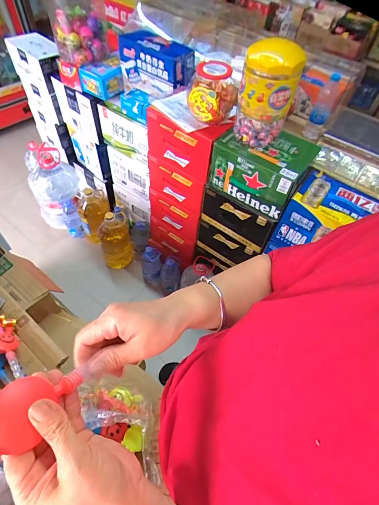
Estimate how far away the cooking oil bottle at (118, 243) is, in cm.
149.6
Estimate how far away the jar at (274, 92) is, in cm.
78.7
